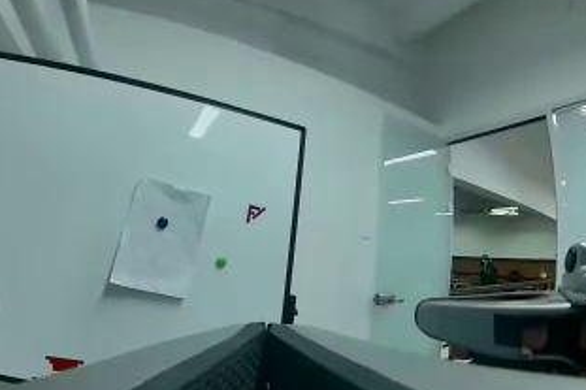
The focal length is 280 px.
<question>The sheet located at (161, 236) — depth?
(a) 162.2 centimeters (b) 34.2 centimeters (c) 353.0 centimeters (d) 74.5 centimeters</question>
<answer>d</answer>
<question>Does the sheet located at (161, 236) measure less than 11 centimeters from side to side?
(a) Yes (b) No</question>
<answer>b</answer>
